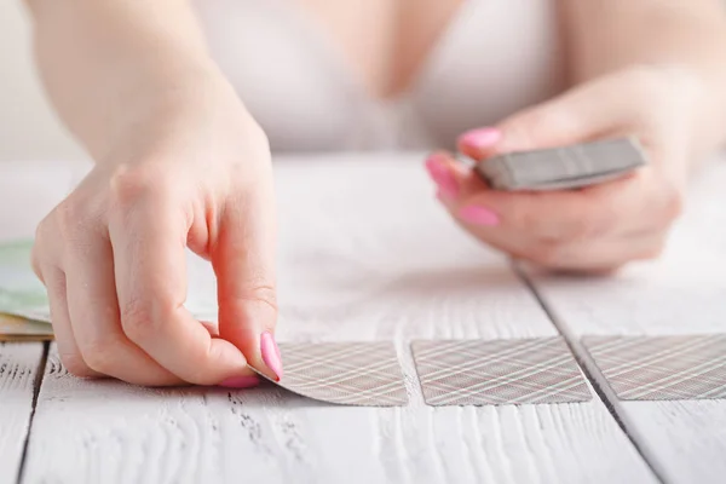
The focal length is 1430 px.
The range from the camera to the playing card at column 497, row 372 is 51.3 centimeters.
